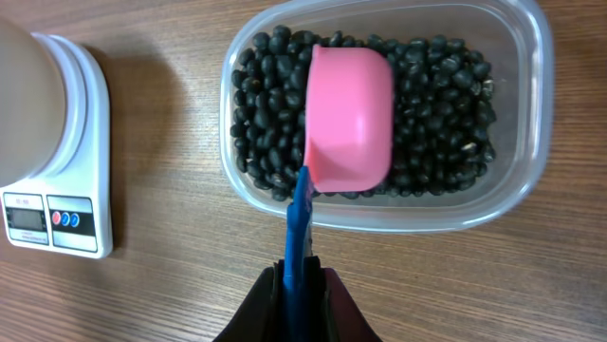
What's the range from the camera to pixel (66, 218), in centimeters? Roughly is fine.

30

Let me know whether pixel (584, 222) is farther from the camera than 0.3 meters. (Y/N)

N

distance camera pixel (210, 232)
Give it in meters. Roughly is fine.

0.27

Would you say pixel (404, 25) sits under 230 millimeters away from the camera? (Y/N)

Y

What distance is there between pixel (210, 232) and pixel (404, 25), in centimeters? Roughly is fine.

22

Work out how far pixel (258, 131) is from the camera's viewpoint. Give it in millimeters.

174

